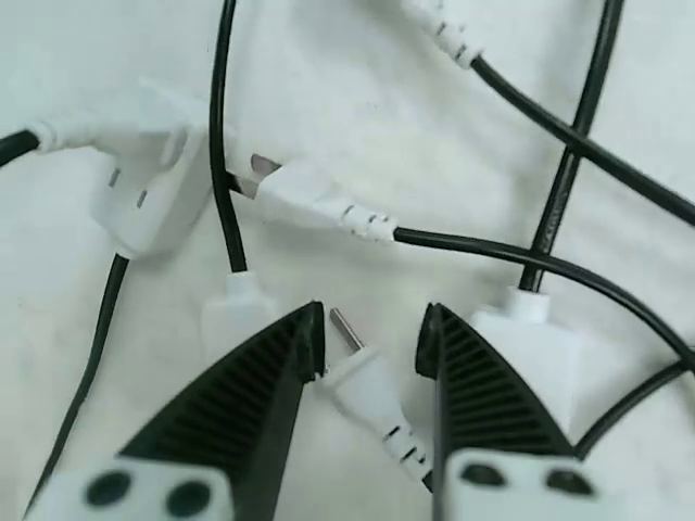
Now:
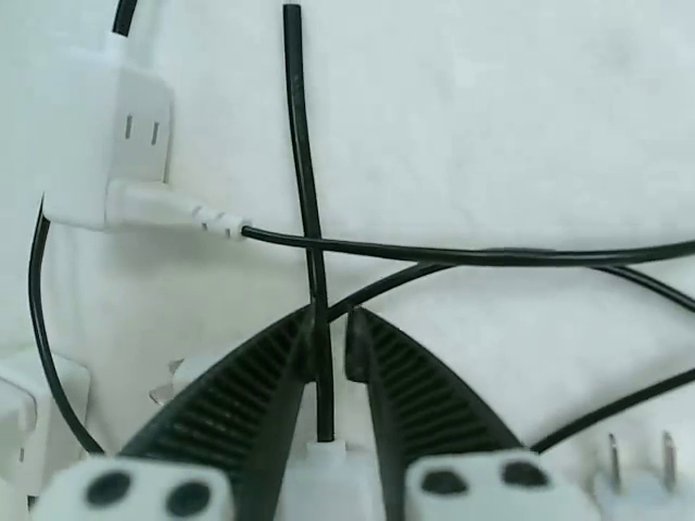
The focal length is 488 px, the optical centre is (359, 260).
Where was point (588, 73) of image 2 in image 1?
out of view
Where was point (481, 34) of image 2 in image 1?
out of view
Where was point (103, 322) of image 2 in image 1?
[268, 76]
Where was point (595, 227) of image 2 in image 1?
out of view
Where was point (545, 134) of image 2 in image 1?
out of view
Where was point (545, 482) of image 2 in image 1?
on the gripper
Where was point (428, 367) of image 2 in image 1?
on the gripper
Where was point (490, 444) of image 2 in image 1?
on the gripper
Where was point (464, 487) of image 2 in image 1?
on the gripper
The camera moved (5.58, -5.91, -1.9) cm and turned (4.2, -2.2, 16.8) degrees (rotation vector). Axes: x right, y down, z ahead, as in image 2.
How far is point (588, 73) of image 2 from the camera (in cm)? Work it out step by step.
Match in image 1: out of view, so can't triangulate
Depth by eye ≈ 12.3 cm
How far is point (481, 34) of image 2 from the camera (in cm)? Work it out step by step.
Match in image 1: out of view, so can't triangulate
Depth by eye ≈ 12.8 cm
